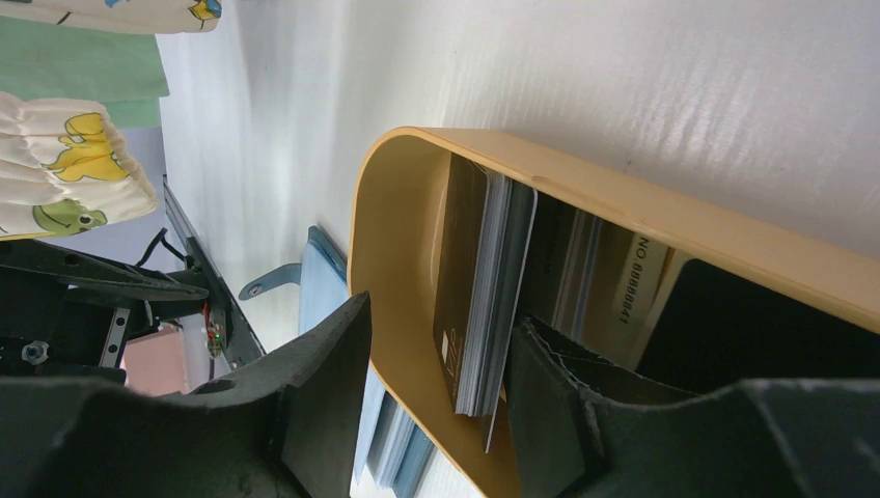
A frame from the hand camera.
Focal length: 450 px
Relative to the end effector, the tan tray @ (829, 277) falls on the right.
